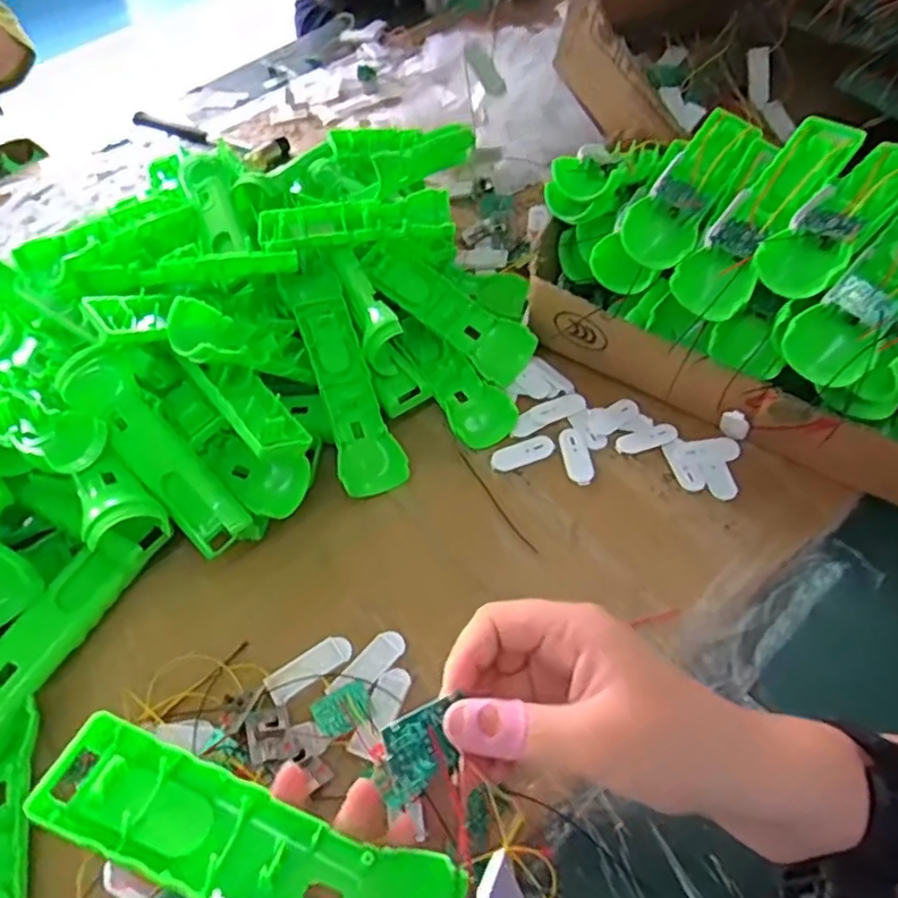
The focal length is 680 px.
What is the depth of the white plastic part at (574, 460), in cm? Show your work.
Edge pixels: (568, 428), (584, 486)
Real size ≈ 4.6 cm
Apparent size = √((584 - 568)² + (486 - 428)²) = 60 px
Depth = focal length × real size / apparent size = 680 × 4.6 / 60 = 52.1 cm
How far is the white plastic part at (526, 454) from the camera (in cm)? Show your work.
Edge pixels: (490, 466), (554, 443)
Real size ≈ 5.3 cm
Apparent size = √((554 - 490)² + (466 - 443)²) = 68 px
Depth = focal length × real size / apparent size = 680 × 5.3 / 68 = 53.0 cm
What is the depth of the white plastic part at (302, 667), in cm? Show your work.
Edge pixels: (269, 694), (350, 641)
Real size ≈ 6.3 cm
Apparent size = √((350 - 269)² + (694 - 641)²) = 97 px
Depth = focal length × real size / apparent size = 680 × 6.3 / 97 = 44.2 cm
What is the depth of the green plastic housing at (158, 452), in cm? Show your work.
Edge pixels: (77, 351), (250, 541)
Real size ≈ 17.6 cm
Apparent size = √((250 - 77)² + (541 - 351)²) = 257 px
Depth = focal length × real size / apparent size = 680 × 17.6 / 257 = 46.6 cm
